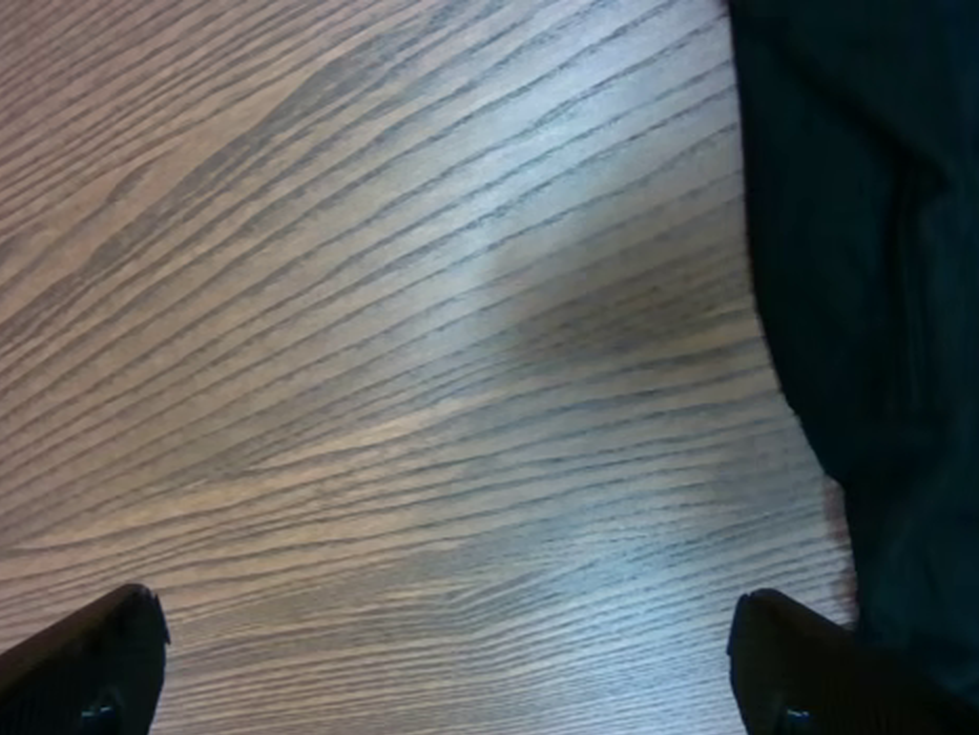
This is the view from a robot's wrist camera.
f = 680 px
Your fingertips get to the black garment at (x=935, y=106) if you move the hand 0.120 metres right, 0.062 metres up and 0.108 metres forward.
